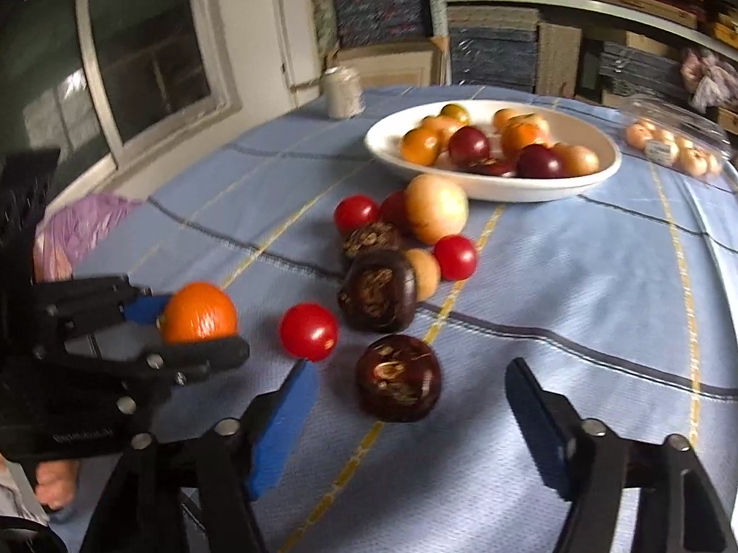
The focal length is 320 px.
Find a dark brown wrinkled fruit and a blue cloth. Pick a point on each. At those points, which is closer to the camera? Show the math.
Dark brown wrinkled fruit: at (398, 370), depth ≈ 13.0 cm
Blue cloth: at (435, 516), depth ≈ 10.2 cm
Comparison: 10.2 < 13.0
Closer to the camera: blue cloth
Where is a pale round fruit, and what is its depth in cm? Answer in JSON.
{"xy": [435, 201], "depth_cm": 19.2}
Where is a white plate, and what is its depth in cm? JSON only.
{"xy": [383, 135], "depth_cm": 32.1}
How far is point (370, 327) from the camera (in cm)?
16.1
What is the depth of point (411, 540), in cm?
9.5
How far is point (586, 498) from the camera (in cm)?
4.8
